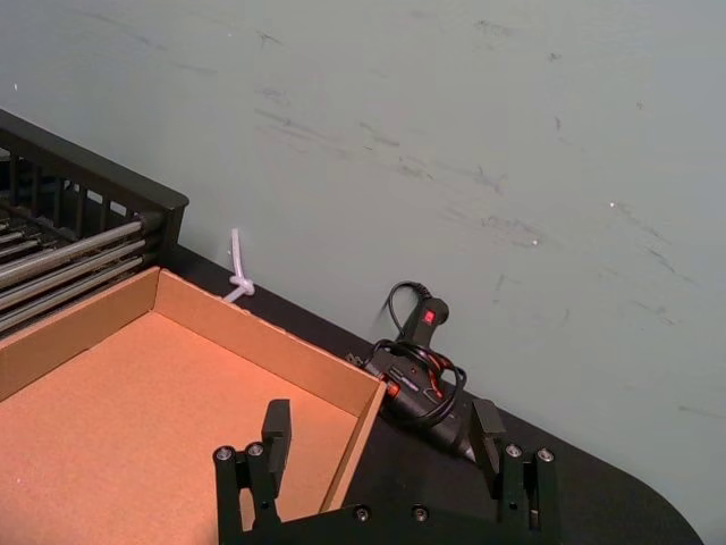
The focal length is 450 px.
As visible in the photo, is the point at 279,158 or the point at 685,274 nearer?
the point at 685,274

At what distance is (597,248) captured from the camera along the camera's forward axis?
14.05 inches

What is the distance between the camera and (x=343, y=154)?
389mm

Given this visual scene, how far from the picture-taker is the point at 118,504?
22.6cm

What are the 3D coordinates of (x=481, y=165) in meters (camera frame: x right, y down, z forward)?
(0.093, -0.092, 0.360)

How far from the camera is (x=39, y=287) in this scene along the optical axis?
251 millimetres

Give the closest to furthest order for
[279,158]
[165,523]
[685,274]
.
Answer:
[165,523] → [685,274] → [279,158]

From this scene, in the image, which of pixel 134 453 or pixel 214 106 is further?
pixel 214 106

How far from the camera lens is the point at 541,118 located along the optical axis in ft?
1.102

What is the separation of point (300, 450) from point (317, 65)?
0.300m

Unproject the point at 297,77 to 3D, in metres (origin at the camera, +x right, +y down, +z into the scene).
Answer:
(-0.058, -0.171, 0.377)

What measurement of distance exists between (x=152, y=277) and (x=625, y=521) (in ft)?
1.358

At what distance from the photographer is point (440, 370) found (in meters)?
0.361

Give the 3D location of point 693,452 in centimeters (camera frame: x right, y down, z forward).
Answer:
(29.4, 15.5, 39.7)

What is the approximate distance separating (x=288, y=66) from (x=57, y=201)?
22.1 cm

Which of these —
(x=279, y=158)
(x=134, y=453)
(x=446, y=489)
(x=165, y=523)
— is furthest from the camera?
(x=279, y=158)

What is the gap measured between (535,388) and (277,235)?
284 millimetres

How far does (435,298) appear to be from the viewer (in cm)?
39.7

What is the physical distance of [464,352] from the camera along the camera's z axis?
1.379ft

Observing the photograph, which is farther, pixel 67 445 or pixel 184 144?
pixel 184 144

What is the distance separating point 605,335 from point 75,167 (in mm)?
452

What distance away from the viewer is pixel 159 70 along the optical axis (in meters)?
0.415

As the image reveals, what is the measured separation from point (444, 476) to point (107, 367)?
245mm
